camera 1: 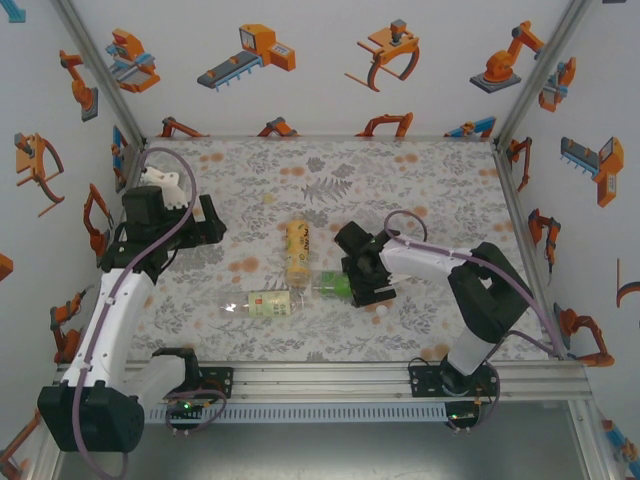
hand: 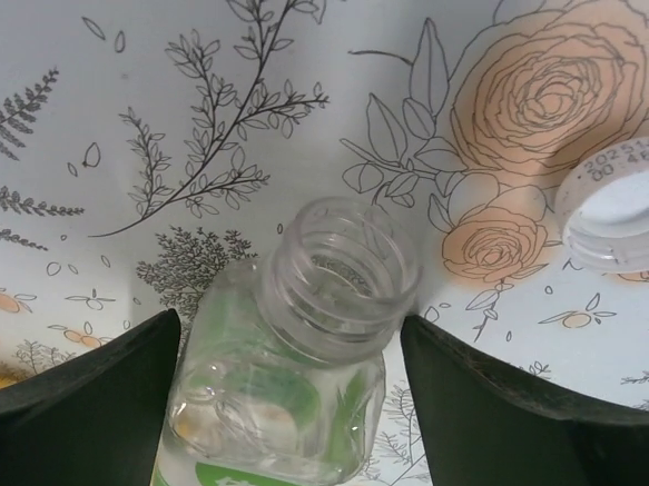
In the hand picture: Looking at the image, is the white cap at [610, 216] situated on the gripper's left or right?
right
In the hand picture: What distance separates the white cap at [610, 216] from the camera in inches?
4.1
